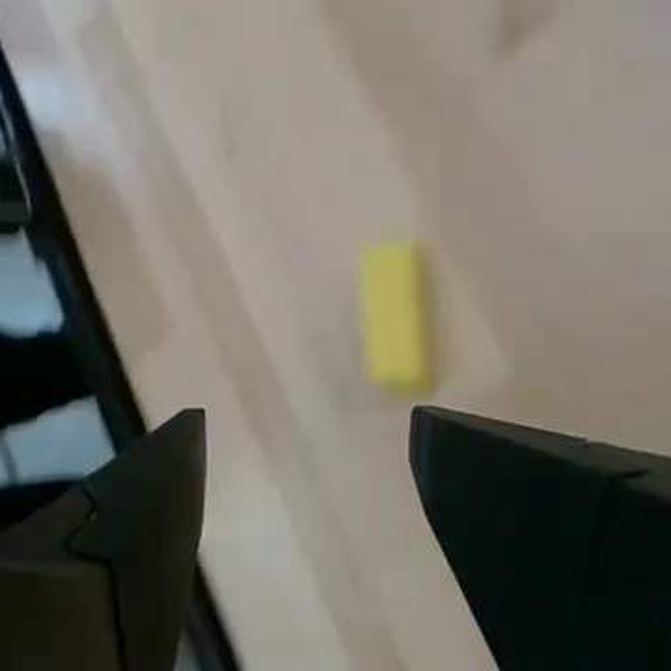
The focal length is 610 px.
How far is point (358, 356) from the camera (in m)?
0.233
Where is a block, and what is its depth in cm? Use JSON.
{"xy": [394, 319], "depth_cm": 21.8}
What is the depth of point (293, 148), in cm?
24.4
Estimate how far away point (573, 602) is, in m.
0.061
